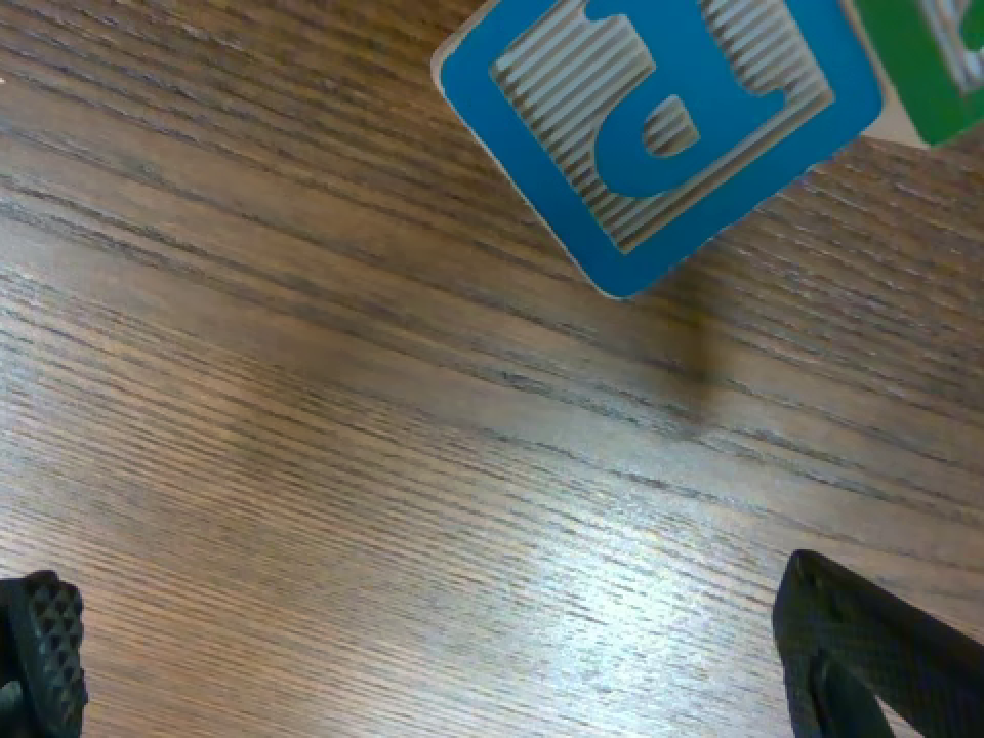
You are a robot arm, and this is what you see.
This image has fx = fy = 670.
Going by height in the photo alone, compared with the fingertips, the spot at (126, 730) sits lower.
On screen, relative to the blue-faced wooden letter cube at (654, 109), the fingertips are lower.
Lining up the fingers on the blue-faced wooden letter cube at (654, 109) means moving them 2 cm right and 7 cm up.
